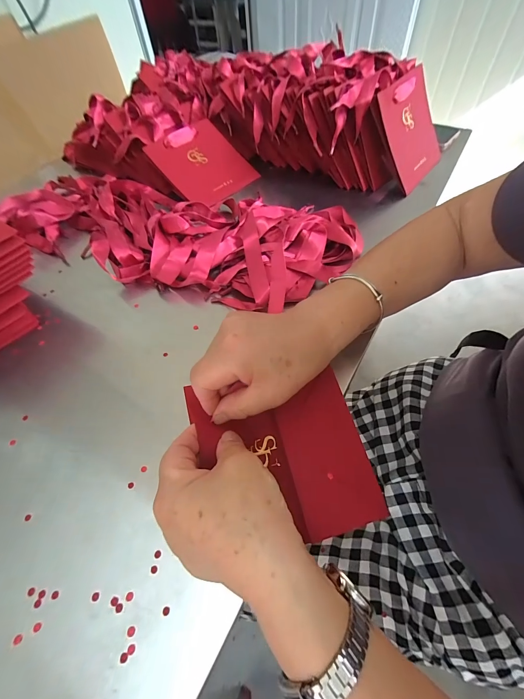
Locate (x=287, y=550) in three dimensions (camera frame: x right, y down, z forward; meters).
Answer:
(0.013, 0.102, 0.148)

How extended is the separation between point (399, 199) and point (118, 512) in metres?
0.545

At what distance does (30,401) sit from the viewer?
11.66 inches

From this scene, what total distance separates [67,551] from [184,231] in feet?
1.156

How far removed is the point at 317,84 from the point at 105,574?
628 mm

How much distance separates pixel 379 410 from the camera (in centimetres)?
43.7

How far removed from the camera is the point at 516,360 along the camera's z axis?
296 millimetres

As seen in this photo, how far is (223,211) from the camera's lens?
0.469 metres

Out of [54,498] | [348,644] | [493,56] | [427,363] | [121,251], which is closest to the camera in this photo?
[348,644]

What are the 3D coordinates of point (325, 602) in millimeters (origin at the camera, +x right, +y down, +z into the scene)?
(30, 122, 141)

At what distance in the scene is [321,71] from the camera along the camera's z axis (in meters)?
0.425

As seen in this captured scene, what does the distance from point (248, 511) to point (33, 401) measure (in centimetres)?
26.7

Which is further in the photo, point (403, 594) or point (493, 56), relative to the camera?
point (493, 56)

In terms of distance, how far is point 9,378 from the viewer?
0.314m

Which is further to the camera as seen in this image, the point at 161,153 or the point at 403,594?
the point at 161,153

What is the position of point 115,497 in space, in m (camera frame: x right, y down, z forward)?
(-0.120, 0.121, 0.239)

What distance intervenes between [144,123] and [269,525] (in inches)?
23.66

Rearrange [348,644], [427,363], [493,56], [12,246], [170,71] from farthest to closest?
[493,56]
[170,71]
[427,363]
[12,246]
[348,644]

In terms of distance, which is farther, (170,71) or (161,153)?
(170,71)

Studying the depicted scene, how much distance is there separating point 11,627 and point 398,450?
16.04 inches

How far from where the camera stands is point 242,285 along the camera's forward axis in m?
0.350

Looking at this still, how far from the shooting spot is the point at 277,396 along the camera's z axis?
21.4 cm

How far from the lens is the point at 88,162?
540mm
